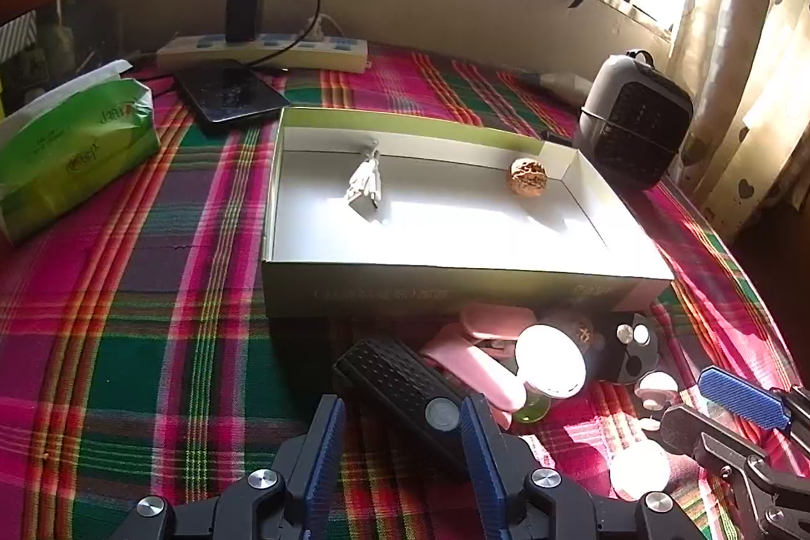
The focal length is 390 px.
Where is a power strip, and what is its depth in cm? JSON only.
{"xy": [262, 47], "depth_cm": 33.8}
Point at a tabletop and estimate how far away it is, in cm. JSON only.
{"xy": [110, 376], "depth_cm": 13.1}
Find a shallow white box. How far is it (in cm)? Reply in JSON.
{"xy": [466, 282], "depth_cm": 16.8}
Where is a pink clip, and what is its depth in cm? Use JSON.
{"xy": [478, 364], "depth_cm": 15.1}
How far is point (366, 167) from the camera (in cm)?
22.6
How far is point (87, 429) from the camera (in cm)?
11.4
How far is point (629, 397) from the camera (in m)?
0.19
